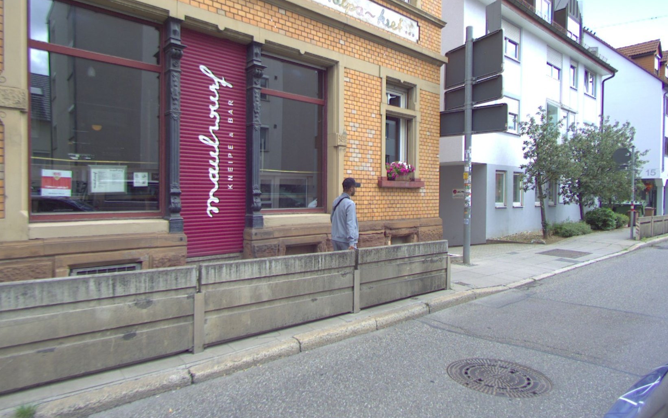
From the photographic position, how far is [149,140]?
6123 mm

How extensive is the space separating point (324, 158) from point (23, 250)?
15.5 feet

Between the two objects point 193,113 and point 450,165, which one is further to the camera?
point 450,165

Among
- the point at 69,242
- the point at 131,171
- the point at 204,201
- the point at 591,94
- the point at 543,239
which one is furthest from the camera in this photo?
the point at 591,94

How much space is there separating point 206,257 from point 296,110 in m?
6.69

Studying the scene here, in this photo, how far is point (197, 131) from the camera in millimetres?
5680

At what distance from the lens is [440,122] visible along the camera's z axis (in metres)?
10.1

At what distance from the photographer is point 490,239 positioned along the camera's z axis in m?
15.3

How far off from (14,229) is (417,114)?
737cm

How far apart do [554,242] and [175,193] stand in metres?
13.0

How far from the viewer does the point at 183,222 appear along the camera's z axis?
5297mm

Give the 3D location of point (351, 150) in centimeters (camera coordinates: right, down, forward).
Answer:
(31, -104, 754)

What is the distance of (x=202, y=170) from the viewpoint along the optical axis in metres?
5.72

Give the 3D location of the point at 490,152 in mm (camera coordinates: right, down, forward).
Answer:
(5718, -2004, 15291)

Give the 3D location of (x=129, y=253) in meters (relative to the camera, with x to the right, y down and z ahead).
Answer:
(-2.52, 0.53, 4.84)

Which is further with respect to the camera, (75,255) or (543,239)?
(543,239)

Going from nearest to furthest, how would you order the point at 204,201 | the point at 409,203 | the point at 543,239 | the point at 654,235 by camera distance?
the point at 204,201, the point at 409,203, the point at 543,239, the point at 654,235

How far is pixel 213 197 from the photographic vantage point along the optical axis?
5.89 metres

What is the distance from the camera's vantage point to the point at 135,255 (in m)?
4.87

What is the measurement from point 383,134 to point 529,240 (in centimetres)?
816

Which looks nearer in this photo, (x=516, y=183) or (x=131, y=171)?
(x=131, y=171)

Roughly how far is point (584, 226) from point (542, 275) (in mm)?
9504

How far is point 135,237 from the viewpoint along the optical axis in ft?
16.0
